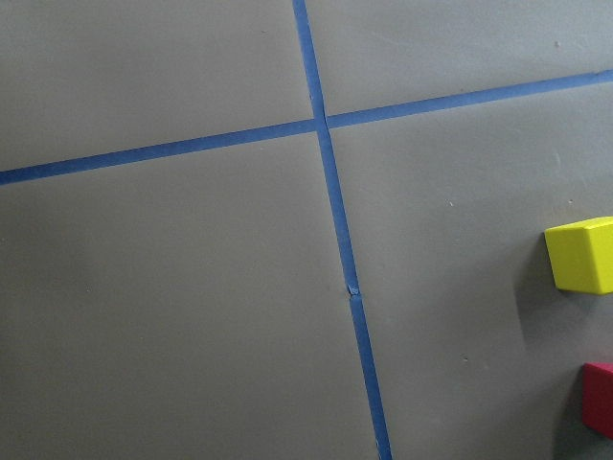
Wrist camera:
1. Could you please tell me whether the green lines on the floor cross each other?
The lines do cross, but they are blue rather than green.
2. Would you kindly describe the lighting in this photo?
Dim, with soft shadows
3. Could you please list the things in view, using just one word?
Blocks
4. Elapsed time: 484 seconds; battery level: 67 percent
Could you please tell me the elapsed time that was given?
484 seconds
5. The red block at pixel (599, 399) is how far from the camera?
Roughly 343 mm.
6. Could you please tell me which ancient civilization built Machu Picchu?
The Inca
